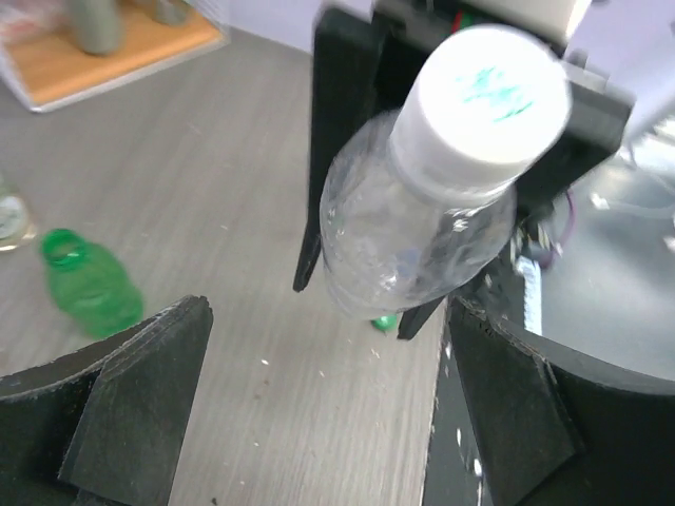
Shove the green bottle located at (90,285) away from the white cap located at (488,104): does it go left or right in this picture?

left

In a left-right mirrored copy of the photo, which side of the white cap located at (488,104) is the green bottle located at (90,285) on, left or right?

right

If the items were numbered upward starting from the bottom of the picture, which of the green bottle located at (90,285) or the white cap located at (488,104) gets the smaller number?

the green bottle

A robot reported the green bottle located at (90,285) as the more distant object compared with the white cap located at (488,104). Was that report accurate?

yes

